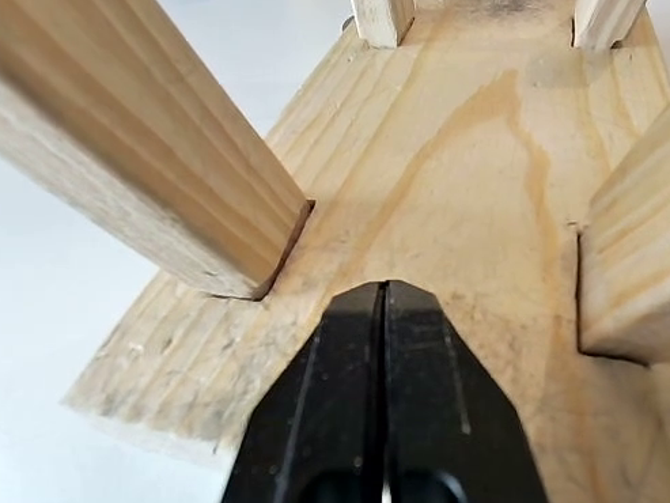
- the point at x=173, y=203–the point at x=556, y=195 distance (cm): 10.6
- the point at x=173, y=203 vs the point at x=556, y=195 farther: point at x=556, y=195
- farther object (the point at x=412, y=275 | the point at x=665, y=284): point at x=412, y=275
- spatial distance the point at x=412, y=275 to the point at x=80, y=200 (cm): 8.0
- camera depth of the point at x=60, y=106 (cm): 8.1
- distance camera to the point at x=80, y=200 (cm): 9.8
